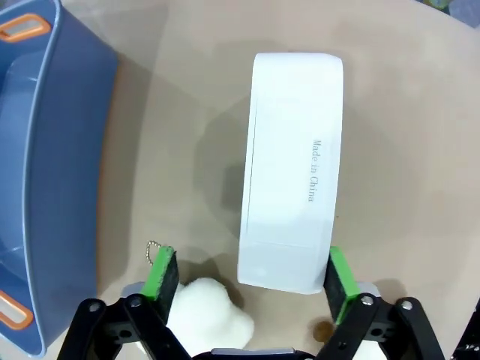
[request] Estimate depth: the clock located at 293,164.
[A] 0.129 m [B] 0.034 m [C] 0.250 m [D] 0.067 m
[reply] [A]
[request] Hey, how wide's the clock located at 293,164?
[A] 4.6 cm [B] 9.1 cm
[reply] [A]
